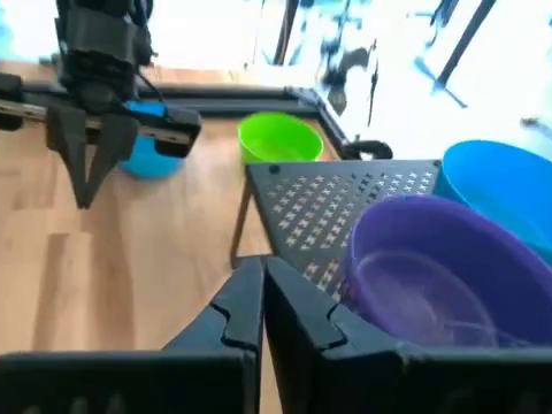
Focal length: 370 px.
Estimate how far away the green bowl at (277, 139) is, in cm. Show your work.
Real size ≈ 11.4 cm
Opposite edges: (239, 138), (319, 136)
Size in the image = √((319 − 239)² + (138 − 136)²) = 80 px
Distance = focal length × real size ÷ size in the image = 370 × 11.4 ÷ 80 = 52.7 cm
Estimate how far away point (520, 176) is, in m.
0.307
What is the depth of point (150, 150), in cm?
45.5
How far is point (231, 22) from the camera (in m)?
2.608
